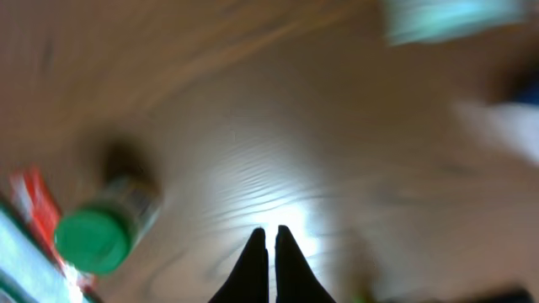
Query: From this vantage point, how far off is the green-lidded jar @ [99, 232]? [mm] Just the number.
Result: 219
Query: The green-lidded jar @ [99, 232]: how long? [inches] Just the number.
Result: 3.9
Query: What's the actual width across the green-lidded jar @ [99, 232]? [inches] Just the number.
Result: 2.1
